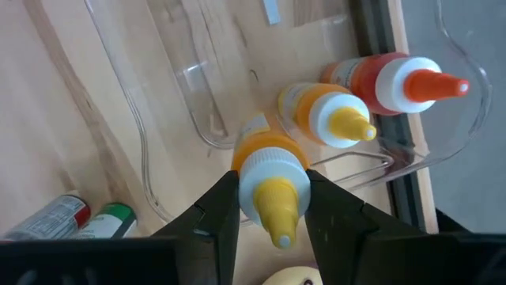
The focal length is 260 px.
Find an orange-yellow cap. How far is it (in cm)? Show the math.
Position in the image: (429, 85)
Edges: (436, 72), (436, 100)
Size in the image = 100 − 72 = 28 px
Real size ≈ 1.2 cm
Distance = focal length × real size / size in the image = 260 × 1.2 / 28 = 11.1 cm
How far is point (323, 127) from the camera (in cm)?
12.9
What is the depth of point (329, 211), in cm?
7.9
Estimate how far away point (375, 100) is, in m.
0.139
